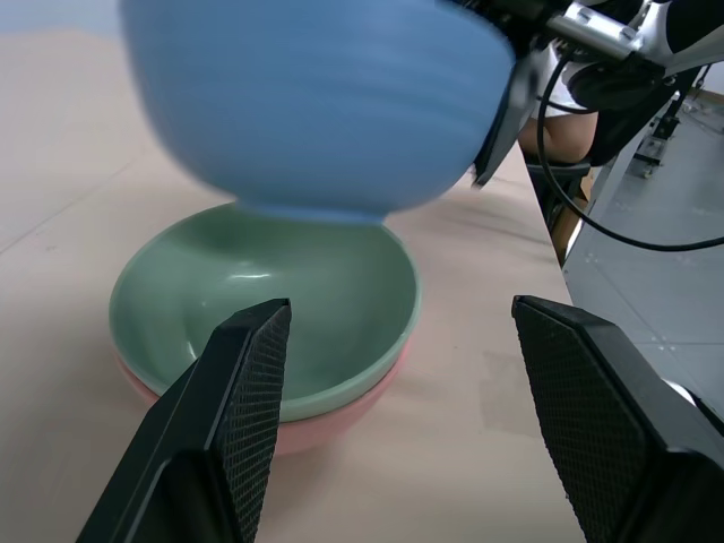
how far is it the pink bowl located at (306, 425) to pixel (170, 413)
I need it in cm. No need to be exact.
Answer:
About 10 centimeters.
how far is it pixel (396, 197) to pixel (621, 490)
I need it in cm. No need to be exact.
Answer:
About 11 centimeters.
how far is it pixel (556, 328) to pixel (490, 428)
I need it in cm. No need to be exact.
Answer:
About 17 centimeters.
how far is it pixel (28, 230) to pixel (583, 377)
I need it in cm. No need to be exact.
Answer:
About 37 centimeters.
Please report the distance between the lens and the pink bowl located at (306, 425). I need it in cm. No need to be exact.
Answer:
About 15 centimeters.
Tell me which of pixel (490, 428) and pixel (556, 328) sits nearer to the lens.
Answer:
Pixel (556, 328).
